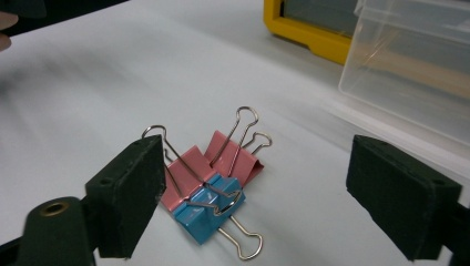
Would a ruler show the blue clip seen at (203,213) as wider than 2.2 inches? Nope
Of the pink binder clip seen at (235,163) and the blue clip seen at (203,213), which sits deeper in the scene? The pink binder clip
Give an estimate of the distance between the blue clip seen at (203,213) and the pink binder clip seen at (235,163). 1.6 inches
